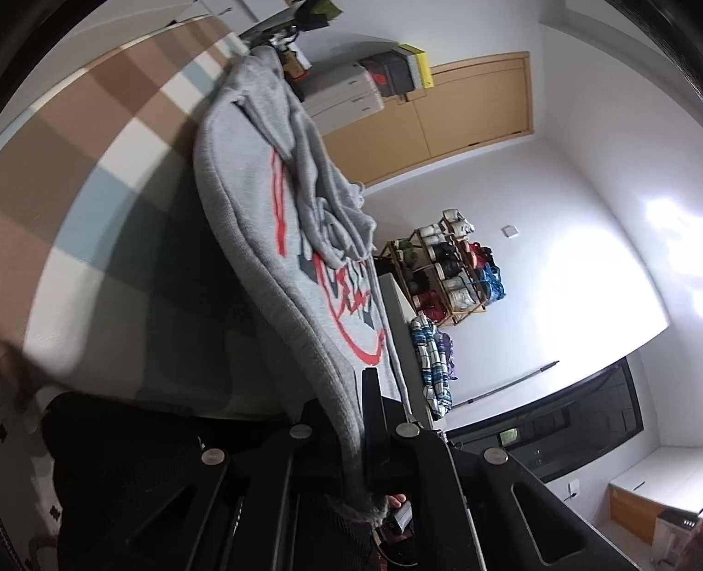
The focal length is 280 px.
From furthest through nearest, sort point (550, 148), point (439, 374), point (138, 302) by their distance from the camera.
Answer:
point (550, 148)
point (439, 374)
point (138, 302)

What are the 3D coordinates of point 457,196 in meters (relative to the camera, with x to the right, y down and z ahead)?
(0.763, -0.652, 1.854)

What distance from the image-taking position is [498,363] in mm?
1360

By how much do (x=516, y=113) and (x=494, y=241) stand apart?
1.17 meters

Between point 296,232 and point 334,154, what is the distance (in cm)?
181.9

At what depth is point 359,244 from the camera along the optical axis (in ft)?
1.23

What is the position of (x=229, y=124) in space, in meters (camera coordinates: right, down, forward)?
(-0.117, -0.158, 0.220)

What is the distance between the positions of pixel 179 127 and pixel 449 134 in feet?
7.03

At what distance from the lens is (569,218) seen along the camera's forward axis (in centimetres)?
144.0

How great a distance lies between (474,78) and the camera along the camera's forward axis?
1392 millimetres

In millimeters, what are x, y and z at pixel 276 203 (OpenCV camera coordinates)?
(-77, -85, 273)

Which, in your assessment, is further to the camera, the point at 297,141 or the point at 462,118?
the point at 462,118

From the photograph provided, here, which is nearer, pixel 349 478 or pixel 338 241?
pixel 349 478

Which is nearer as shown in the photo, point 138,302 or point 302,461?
point 302,461

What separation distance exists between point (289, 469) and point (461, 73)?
2106 mm

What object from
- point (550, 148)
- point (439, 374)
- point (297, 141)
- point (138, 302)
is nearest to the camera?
point (138, 302)

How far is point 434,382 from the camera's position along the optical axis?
497mm

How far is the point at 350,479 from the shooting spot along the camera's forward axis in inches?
2.74

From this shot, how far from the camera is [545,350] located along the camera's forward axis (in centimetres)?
126.1

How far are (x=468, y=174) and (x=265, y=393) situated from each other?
2.16 metres

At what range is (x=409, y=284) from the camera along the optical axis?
154.5cm

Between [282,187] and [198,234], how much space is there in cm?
16.6

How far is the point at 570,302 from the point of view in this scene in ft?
4.20
